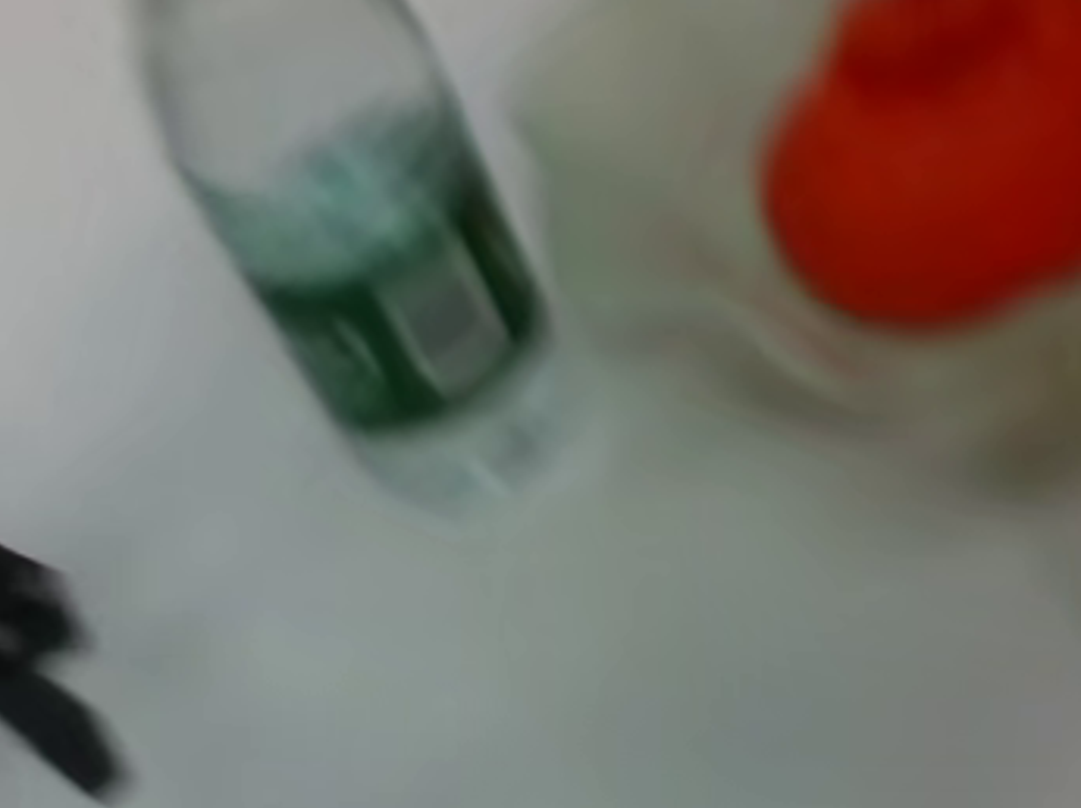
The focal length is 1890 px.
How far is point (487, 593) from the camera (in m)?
0.422
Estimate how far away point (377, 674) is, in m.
0.419
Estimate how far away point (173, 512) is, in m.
0.472
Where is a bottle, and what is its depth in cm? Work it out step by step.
Position in the image: (318, 133)
Edge pixels: (219, 239), (460, 118)
Size in pixels = sqrt((460 - 219)^2 + (239 - 118)^2) = 270 px
Physical size: about 5.5 cm
Depth = focal length * physical size / size in pixels = 1890 * 5.5 / 270 = 38.5 cm
